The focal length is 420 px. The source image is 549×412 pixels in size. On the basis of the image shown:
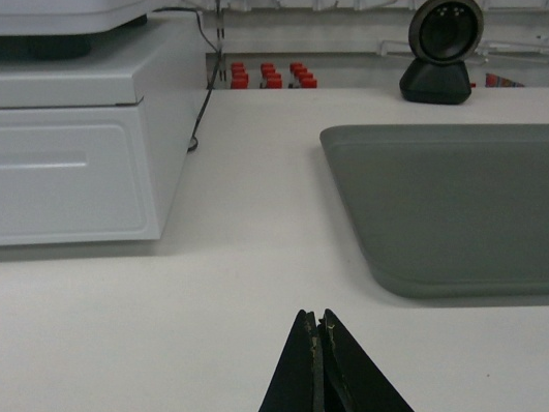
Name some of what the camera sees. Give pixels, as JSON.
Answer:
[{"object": "black cable", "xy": [211, 87]}]

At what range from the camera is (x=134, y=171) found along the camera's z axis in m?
0.231

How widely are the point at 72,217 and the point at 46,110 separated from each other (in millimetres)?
62

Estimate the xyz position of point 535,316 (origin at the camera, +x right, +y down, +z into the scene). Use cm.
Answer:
(13.9, 5.9, 21.7)

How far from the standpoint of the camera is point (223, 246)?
275 mm

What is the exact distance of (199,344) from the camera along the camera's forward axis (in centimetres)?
19.9

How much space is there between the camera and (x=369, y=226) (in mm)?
294

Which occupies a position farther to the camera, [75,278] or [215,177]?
[215,177]

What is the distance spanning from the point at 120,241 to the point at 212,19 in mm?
933

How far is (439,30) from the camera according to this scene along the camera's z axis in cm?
57.6

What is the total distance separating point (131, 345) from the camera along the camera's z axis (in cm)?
19.8

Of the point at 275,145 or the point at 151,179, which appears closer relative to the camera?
the point at 151,179

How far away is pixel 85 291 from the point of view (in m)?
0.233

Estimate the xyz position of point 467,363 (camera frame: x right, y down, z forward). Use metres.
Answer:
(0.090, 0.074, 0.189)

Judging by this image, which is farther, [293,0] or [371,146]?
[293,0]

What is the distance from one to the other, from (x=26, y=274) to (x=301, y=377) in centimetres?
23.1

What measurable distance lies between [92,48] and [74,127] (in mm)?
88

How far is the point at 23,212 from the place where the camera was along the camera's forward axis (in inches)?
9.24
